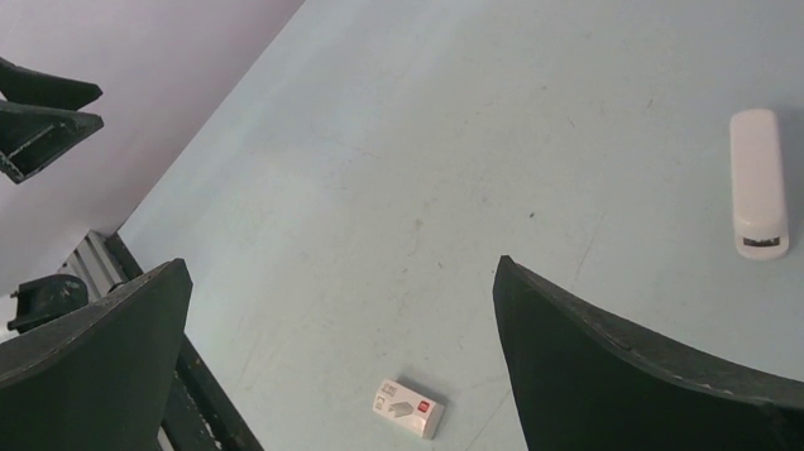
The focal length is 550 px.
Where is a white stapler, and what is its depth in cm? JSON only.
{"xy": [757, 183], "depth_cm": 35.6}
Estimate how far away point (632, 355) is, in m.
0.08
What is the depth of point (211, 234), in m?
0.74
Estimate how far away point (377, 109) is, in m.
0.68
